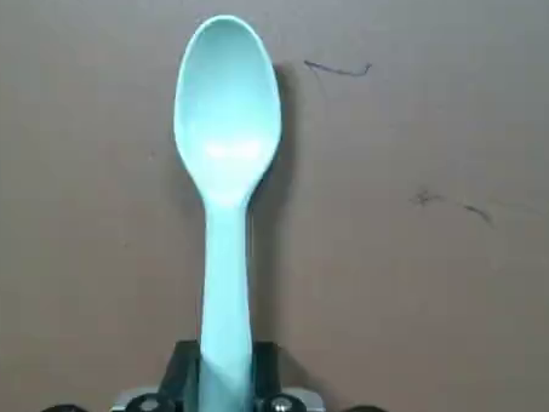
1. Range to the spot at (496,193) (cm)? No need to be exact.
13
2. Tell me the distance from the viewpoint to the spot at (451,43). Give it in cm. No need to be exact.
13
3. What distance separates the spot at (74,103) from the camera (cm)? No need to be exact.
18
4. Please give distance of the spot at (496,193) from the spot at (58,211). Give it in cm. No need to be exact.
16
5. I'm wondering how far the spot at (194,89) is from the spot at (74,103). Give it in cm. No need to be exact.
6
